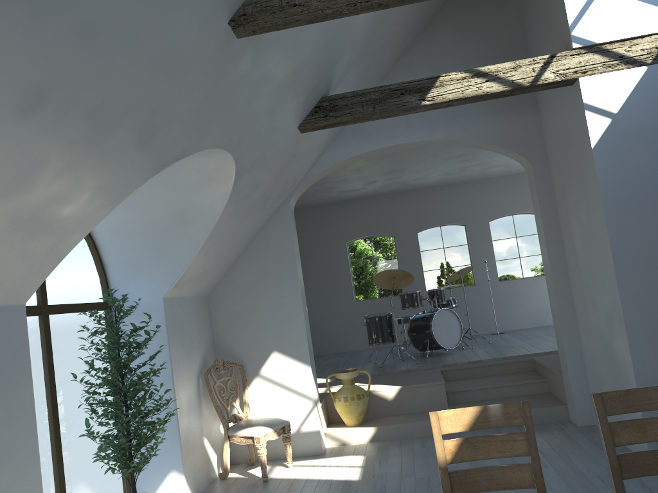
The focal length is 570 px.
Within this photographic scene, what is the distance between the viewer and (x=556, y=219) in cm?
581

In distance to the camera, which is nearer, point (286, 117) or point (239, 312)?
point (286, 117)

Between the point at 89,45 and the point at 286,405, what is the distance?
4527mm

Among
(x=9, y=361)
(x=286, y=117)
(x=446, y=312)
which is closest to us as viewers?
(x=9, y=361)

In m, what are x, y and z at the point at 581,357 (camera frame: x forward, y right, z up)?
(5.68, 2.52, -1.10)

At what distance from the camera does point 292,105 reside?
177 inches

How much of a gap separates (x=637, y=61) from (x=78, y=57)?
14.0 ft

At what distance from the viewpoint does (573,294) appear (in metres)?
5.70

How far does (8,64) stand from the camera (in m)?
2.02

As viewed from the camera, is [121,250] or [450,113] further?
[450,113]

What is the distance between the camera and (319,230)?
447 inches

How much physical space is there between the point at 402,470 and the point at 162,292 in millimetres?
2658

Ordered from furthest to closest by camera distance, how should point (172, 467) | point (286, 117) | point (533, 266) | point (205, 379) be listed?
point (533, 266), point (205, 379), point (172, 467), point (286, 117)

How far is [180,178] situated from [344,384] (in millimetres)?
3136

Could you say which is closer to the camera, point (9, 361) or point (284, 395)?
point (9, 361)

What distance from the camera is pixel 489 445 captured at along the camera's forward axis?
2.66m

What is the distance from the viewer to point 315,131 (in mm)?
5433

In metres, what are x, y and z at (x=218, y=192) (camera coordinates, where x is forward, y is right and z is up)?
(4.66, -0.90, 0.44)

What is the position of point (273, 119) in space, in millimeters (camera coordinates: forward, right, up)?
(4360, -425, 976)

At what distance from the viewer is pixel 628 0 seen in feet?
15.2

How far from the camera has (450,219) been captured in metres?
11.0

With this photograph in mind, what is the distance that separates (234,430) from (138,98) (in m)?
3.70

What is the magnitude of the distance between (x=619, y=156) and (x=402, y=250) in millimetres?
6673
